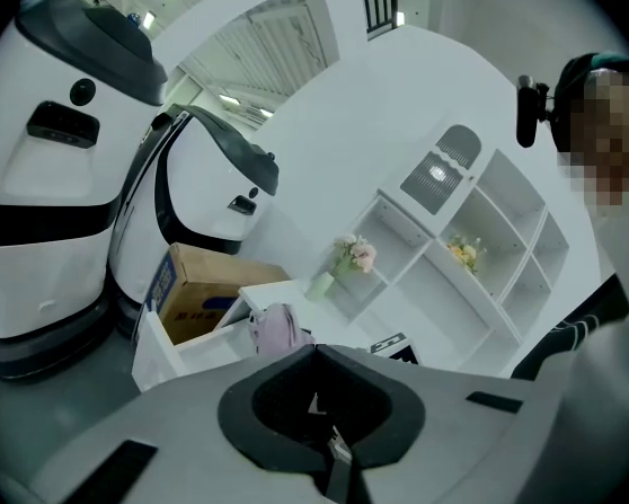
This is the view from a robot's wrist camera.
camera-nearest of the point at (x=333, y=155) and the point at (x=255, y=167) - The point at (x=255, y=167)
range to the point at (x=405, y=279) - 0.842 metres
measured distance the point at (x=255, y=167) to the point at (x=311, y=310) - 0.598 metres
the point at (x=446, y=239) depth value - 0.629 metres
